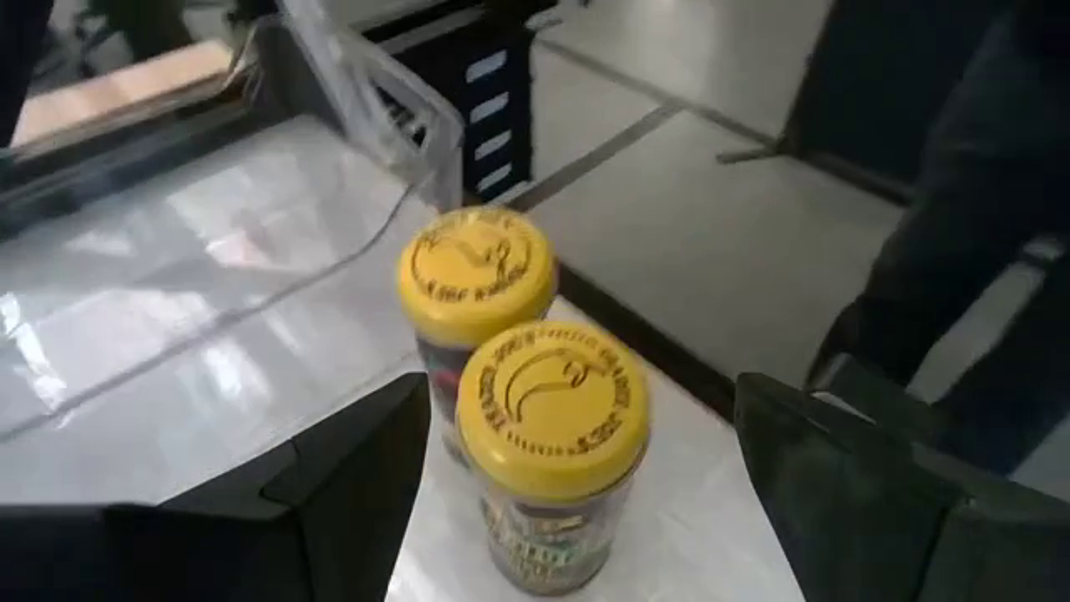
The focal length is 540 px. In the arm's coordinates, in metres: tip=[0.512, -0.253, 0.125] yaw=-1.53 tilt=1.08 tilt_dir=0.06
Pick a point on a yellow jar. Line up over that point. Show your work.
Yellow jar: pixel (552, 402)
Spot straight below the gripper: (587, 445)
Error right in the picture: about -0.008 m
Error up in the picture: about 0.011 m
Picture right, in the arm's axes = (cos(yaw), sin(yaw)) = (cos(-1.53), sin(-1.53)) = (0.041, -0.999)
Picture up, in the arm's axes = (-sin(yaw), cos(yaw)) = (0.999, 0.041)
Move = error right * picture right + error up * picture up = -0.008 * (0.041, -0.999) + 0.011 * (0.999, 0.041) = (0.011, 0.008) m
New position = tip + move = (0.512, -0.253) + (0.011, 0.008) = (0.523, -0.245) m
Distance to move = sqrt(0.011^2 + 0.008^2) = 0.014 m
Lined up already (within 0.02 m)? 0.014 < 0.02, so yes
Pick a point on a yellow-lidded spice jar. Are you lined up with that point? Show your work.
Yellow-lidded spice jar: pixel (477, 266)
Spot straight below the gripper: (587, 445)
Error right in the picture: about -0.031 m
Error up in the picture: about 0.067 m
Picture right, in the arm's axes = (cos(yaw), sin(yaw)) = (cos(-1.53), sin(-1.53)) = (0.041, -0.999)
Picture up, in the arm's axes = (-sin(yaw), cos(yaw)) = (0.999, 0.041)
Move = error right * picture right + error up * picture up = -0.031 * (0.041, -0.999) + 0.067 * (0.999, 0.041) = (0.066, 0.034) m
New position = tip + move = (0.512, -0.253) + (0.066, 0.034) = (0.578, -0.219) m
Distance to move = sqrt(0.066^2 + 0.034^2) = 0.074 m
Lined up (within 0.02 m)? 0.074 >= 0.02, so no
